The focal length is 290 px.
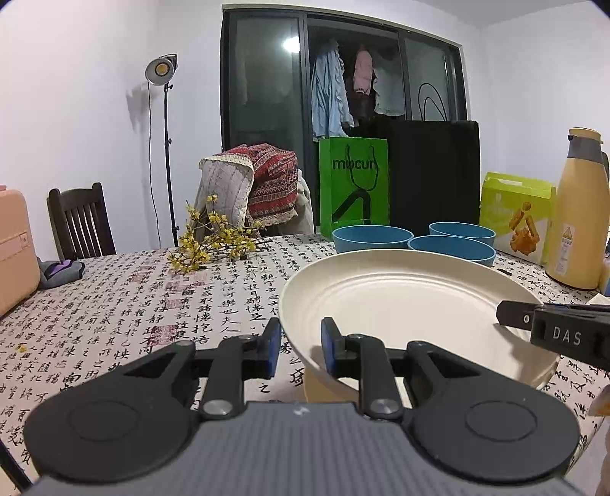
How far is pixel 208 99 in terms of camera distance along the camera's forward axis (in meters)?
1.778

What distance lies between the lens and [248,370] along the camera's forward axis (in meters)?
0.094

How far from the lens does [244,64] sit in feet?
6.217

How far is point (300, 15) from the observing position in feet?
5.940

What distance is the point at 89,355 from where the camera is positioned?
0.904ft

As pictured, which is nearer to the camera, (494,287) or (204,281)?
(494,287)

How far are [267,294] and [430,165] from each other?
0.560m

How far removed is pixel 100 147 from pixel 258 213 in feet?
3.029

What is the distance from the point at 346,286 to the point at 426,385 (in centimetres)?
16.2

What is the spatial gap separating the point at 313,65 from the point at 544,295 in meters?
3.048

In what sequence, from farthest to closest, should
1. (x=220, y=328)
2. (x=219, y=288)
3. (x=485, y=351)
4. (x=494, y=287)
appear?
(x=219, y=288), (x=220, y=328), (x=494, y=287), (x=485, y=351)

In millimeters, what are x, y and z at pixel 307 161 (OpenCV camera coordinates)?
(37, -757, 2269)

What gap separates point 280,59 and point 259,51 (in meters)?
0.186

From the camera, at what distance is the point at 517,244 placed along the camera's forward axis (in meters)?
0.560

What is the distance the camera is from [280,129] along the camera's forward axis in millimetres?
2147

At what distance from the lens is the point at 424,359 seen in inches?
3.25

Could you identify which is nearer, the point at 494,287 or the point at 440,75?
the point at 494,287

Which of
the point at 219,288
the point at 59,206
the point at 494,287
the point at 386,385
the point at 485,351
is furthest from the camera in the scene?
the point at 59,206

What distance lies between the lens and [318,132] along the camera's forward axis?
2734mm

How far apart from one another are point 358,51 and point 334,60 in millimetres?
310

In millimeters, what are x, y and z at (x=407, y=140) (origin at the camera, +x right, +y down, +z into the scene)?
(290, -312, 707)

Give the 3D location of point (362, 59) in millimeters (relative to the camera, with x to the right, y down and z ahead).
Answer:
(634, -2063, 2468)
